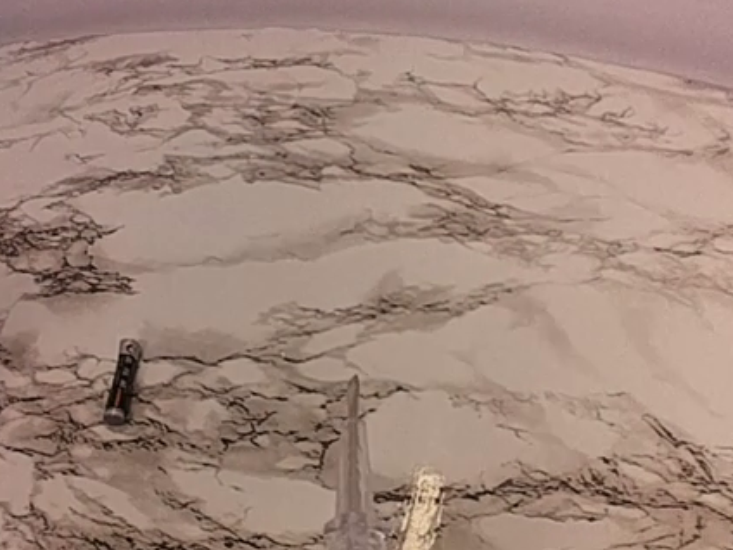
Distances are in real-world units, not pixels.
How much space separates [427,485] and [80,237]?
24.7 cm

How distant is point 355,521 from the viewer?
107 millimetres

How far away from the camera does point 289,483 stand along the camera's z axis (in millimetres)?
220

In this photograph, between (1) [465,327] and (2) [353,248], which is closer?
(1) [465,327]

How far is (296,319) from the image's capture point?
0.277 metres

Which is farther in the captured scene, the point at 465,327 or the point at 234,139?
the point at 234,139

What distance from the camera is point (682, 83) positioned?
1.418 ft

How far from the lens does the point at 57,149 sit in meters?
0.400

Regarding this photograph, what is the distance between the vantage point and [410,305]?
0.920ft

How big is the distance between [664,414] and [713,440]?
0.084 feet

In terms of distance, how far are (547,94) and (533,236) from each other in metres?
0.159

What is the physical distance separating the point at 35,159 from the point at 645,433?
431 millimetres

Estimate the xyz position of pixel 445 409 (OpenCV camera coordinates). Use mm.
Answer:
(33, 55, 241)

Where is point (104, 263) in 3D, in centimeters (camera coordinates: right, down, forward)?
(-14.5, -0.8, 31.0)

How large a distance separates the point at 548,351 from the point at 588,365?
0.063 feet

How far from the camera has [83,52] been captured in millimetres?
527

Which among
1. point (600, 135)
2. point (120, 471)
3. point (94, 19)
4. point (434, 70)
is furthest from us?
point (94, 19)

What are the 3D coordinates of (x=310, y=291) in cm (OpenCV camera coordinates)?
(-2.7, 0.8, 28.9)

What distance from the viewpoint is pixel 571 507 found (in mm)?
207

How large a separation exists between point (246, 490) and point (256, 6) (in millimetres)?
470

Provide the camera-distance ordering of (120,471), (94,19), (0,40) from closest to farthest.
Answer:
(120,471)
(94,19)
(0,40)

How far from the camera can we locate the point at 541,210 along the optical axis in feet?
1.061

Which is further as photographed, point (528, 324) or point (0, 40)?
point (0, 40)
